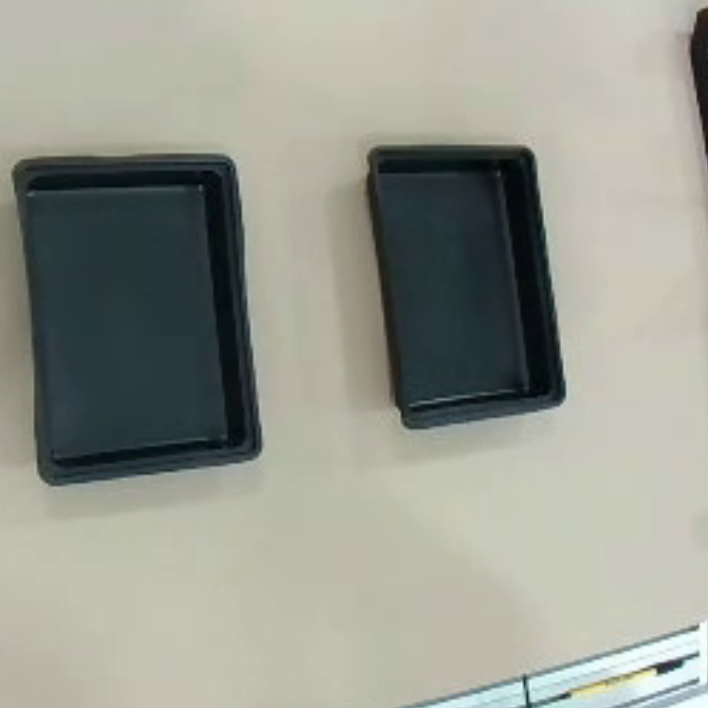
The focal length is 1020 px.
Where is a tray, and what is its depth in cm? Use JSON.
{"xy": [143, 365], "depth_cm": 62.9}
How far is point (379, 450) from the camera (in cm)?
69.2
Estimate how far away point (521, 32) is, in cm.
72.0
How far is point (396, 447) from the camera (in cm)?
69.7
